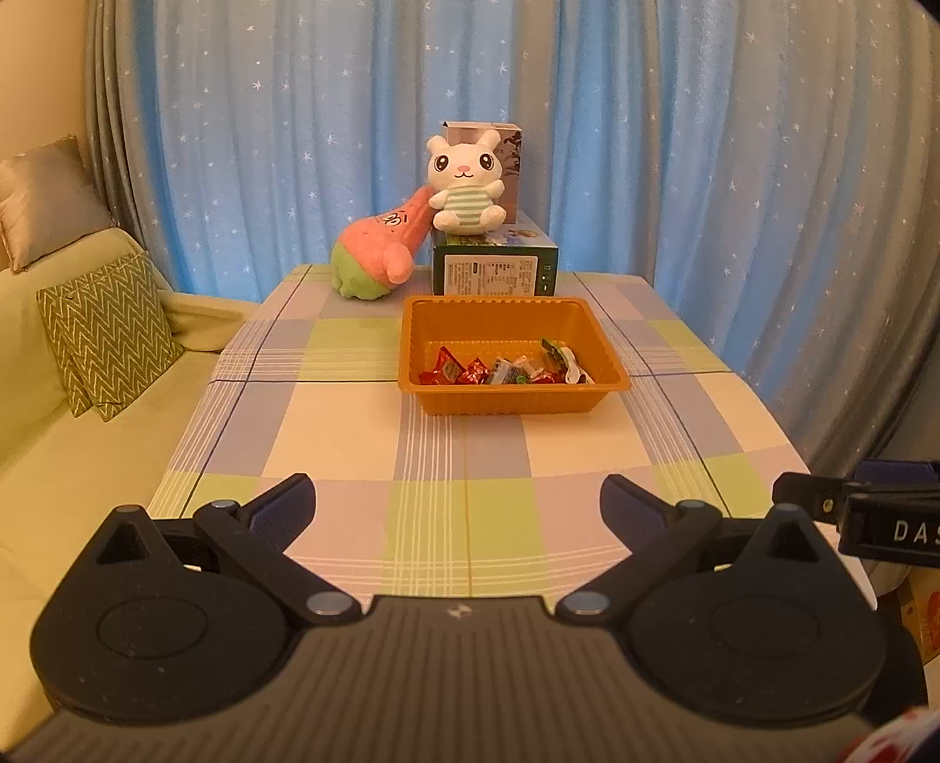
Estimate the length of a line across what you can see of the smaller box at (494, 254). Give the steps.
Physical size ≈ 20.7 cm
Opposite edges: (432, 254), (558, 254)
Size in the image = 558 − 432 = 126 px
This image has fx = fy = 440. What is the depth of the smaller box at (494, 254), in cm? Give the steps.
Depth = focal length × physical size / size in the image = 440 × 20.7 / 126 = 72.3 cm
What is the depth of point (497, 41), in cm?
77.0
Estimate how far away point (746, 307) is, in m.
0.957
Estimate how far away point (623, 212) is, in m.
0.928
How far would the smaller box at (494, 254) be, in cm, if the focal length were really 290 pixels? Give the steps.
Depth = focal length × physical size / size in the image = 290 × 20.7 / 126 = 47.6 cm
